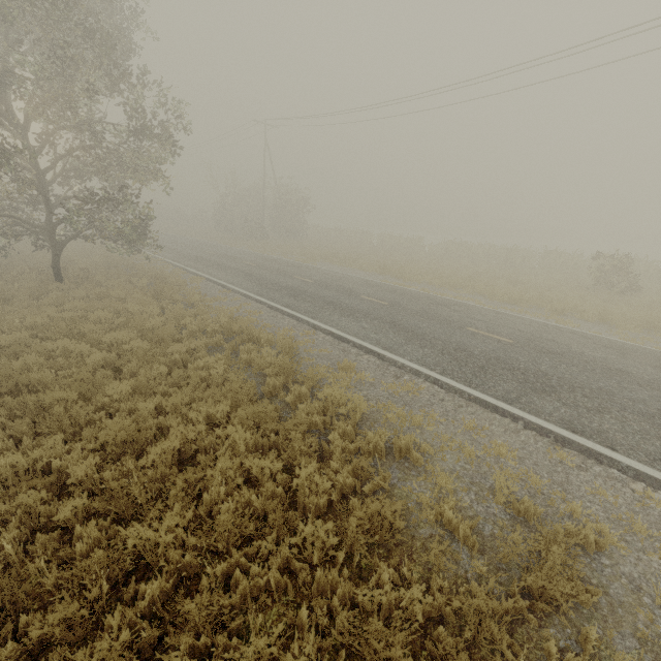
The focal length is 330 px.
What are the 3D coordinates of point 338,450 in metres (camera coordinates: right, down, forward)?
(0.13, 1.95, 5.36)

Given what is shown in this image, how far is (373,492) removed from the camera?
5070mm

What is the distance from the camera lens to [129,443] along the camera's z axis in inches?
215

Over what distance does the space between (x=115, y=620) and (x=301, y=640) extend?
1704 millimetres

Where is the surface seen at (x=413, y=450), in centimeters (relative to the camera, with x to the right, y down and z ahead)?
(137, 198, 544)

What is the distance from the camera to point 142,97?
11.9 m

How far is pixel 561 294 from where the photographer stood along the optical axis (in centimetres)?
1595

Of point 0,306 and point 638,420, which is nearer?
point 638,420

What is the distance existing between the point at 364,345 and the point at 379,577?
6.45 m

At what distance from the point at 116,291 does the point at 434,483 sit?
13.9 meters

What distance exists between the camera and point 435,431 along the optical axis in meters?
6.39

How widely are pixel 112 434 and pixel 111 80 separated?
1323cm

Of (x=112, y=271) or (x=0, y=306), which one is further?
(x=112, y=271)

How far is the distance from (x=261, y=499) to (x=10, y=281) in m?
17.2

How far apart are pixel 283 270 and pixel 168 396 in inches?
529

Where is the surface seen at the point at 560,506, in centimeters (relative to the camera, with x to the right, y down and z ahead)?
(332, 255, 478)

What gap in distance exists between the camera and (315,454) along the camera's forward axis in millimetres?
5602

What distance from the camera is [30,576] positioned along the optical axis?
3871 mm

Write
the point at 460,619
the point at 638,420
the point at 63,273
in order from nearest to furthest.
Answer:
the point at 460,619 → the point at 638,420 → the point at 63,273

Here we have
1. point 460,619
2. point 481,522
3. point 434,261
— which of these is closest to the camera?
point 460,619

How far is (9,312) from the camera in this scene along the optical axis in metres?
11.9

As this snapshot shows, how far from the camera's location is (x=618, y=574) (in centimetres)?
395

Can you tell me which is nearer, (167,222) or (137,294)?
(137,294)
